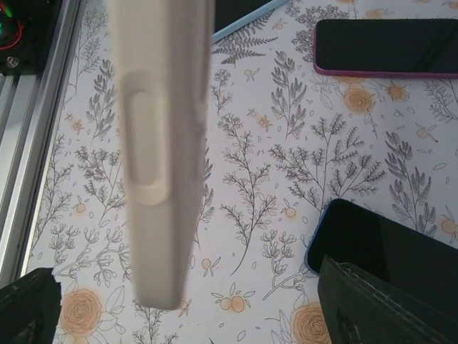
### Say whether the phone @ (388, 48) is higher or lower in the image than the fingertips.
In the image, the phone @ (388, 48) appears higher than the fingertips.

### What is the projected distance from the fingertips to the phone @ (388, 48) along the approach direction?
0.276 metres or so.

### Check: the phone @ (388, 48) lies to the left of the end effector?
No.

